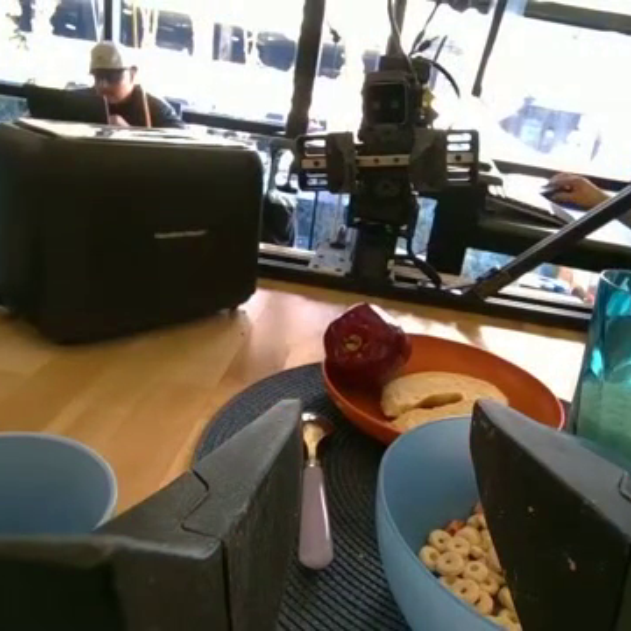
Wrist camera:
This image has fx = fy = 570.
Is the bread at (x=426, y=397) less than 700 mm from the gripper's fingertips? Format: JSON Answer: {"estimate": true}
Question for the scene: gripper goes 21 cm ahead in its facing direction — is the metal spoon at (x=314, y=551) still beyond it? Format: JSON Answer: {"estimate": false}
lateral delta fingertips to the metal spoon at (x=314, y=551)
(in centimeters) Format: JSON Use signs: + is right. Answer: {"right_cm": -2.1}
